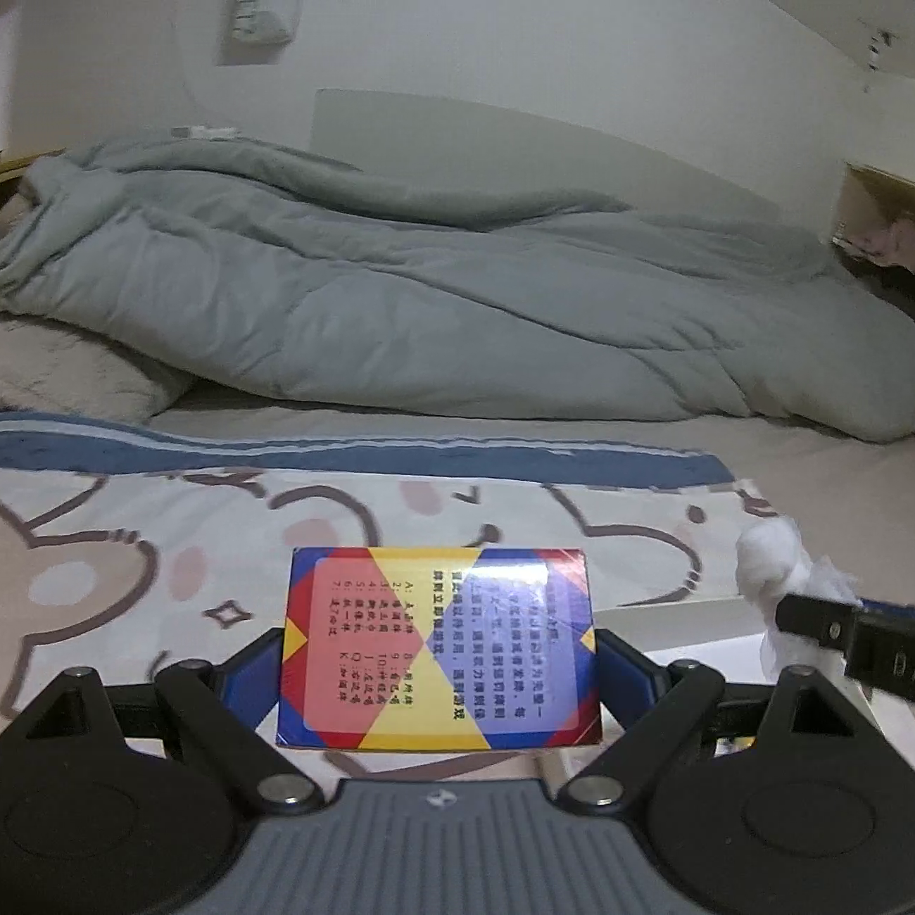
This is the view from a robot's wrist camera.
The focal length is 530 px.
I need to know which is nearer the camera, the beige pillow at pixel (20,367) or the colourful card box at pixel (440,648).
=> colourful card box
I need to know which is nearer the camera, the rumpled grey duvet at pixel (442,303) or the bear-print blanket at pixel (90,564).
=> bear-print blanket
how big is the colourful card box at pixel (440,648) lengthwise
Give it in cm. Just the number.
=> 7.8
